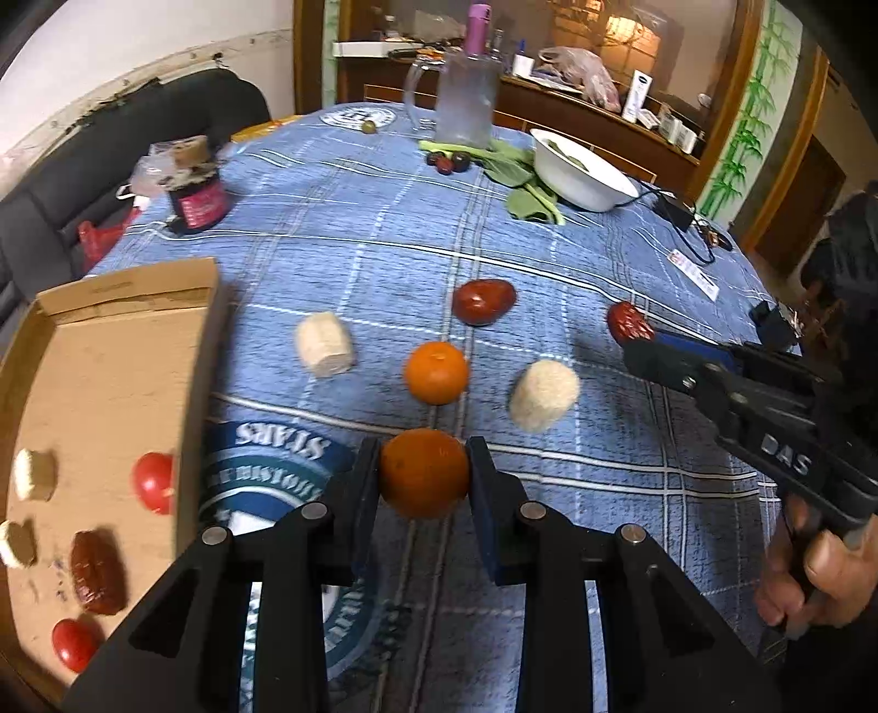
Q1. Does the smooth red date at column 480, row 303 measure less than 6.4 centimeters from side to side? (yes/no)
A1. Yes.

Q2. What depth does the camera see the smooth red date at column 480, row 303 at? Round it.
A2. 20 centimeters.

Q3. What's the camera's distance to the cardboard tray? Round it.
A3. 18 centimeters.

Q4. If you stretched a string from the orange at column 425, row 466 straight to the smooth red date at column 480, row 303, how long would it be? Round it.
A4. 13 centimeters.

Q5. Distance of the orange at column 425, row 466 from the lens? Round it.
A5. 10 centimeters.

